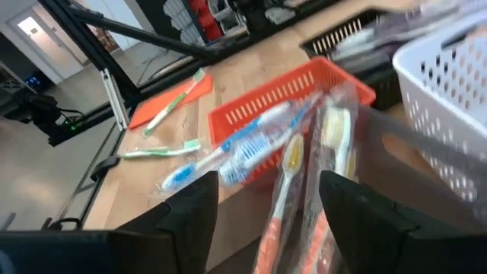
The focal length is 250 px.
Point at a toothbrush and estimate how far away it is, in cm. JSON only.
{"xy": [198, 76], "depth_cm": 52.7}
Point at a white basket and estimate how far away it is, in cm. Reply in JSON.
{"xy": [442, 73], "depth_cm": 19.2}
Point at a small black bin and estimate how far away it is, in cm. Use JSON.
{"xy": [379, 79], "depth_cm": 22.7}
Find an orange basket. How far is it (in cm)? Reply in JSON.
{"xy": [318, 73], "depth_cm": 29.0}
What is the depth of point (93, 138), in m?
3.022
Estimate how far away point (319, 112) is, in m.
0.176
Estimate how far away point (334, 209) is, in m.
0.091
